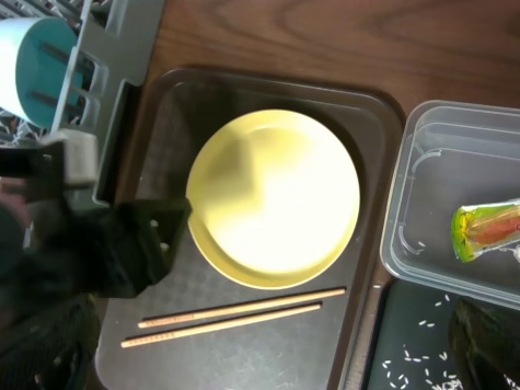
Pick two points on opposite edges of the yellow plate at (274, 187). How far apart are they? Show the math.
Actual span ≈ 19.1 cm
Opposite edges: (267, 111), (280, 288)
Apparent span = √((280 - 267)² + (288 - 111)²) = 177 px
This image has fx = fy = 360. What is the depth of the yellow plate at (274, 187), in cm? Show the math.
Depth = focal length × actual span / apparent span = 360 × 19.1 / 177 = 38.8 cm
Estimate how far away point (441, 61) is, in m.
0.357
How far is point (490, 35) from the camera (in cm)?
34.8
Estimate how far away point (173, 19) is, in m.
0.448
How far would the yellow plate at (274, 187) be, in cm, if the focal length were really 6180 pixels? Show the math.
Depth = focal length × actual span / apparent span = 6180 × 19.1 / 177 = 666.9 cm
